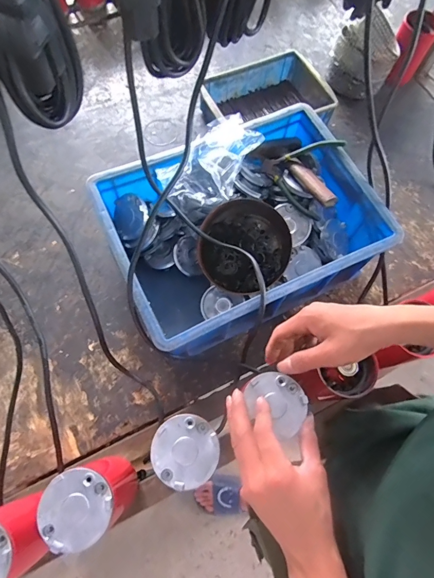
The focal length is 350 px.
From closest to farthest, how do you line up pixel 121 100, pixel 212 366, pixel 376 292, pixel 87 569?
1. pixel 212 366
2. pixel 376 292
3. pixel 121 100
4. pixel 87 569

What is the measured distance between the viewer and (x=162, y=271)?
24.51 inches

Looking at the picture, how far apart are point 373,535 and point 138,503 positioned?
34.2cm

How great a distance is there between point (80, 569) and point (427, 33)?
1.771 metres

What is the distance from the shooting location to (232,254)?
1.908 feet

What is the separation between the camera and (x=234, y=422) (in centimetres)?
38.5

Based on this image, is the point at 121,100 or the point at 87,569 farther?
the point at 87,569

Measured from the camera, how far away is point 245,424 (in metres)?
0.381

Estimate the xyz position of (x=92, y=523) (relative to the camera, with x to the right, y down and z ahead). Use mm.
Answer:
(-128, 241, 362)

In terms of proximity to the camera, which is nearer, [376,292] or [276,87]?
[376,292]

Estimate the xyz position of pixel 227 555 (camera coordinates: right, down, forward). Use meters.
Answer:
(0.036, 0.909, 1.202)

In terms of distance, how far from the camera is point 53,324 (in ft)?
2.011

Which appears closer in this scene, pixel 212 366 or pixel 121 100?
pixel 212 366

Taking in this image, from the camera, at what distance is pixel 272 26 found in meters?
0.911

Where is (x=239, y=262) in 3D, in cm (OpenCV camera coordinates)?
(3.7, -4.3, 57.8)

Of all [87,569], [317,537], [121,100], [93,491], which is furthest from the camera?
[87,569]

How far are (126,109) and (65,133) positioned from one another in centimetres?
14.4

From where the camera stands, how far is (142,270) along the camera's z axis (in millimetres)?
619

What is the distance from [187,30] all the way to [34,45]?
0.241 meters

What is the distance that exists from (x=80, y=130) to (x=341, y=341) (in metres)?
0.701

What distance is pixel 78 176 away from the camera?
719mm

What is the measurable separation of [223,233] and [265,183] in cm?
12.9

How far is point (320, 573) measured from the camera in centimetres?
32.0
